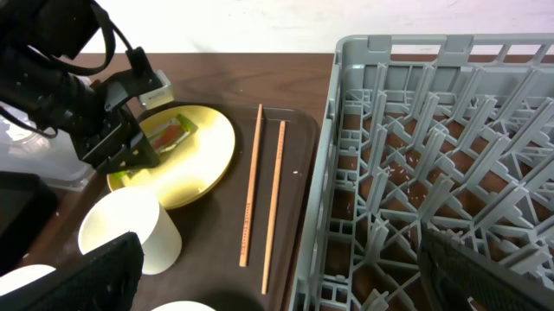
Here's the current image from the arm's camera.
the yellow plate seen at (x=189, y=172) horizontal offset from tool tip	left 0.12 meters
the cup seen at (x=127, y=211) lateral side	left
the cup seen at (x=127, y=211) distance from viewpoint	0.29 meters
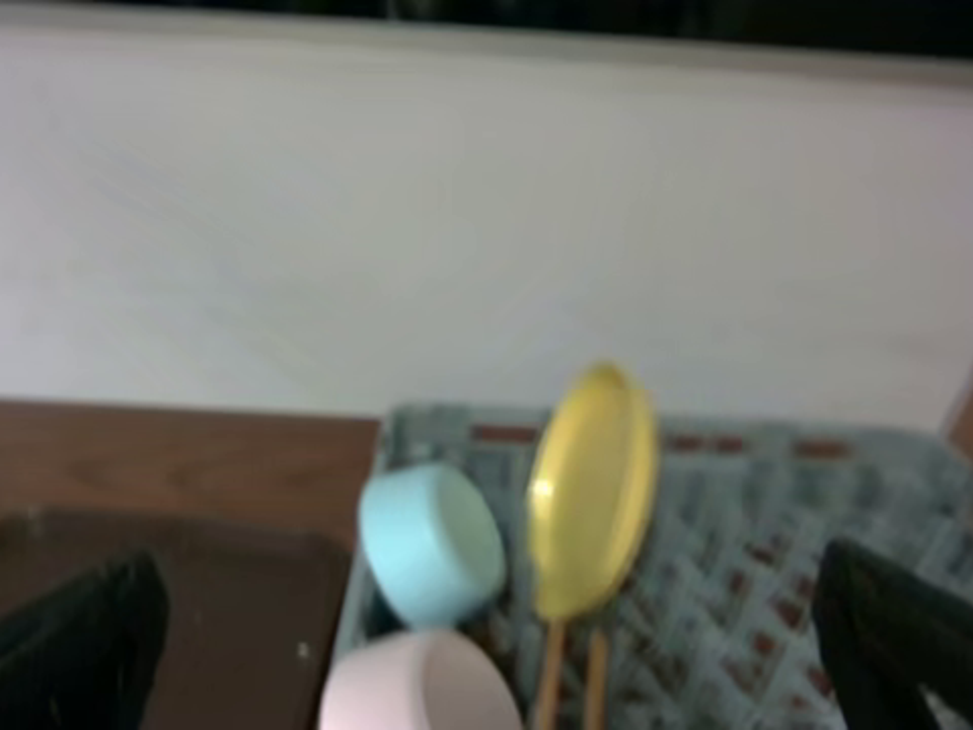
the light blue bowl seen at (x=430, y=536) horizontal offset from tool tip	left 0.03 meters
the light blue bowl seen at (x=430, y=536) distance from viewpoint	0.41 meters
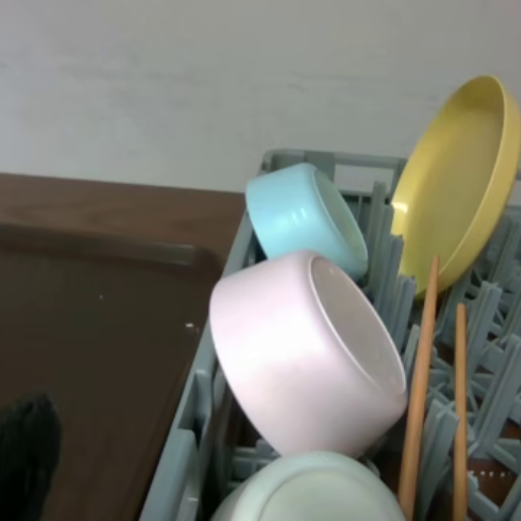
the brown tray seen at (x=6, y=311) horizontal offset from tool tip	left 0.22 meters
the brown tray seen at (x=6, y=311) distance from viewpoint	0.38 meters
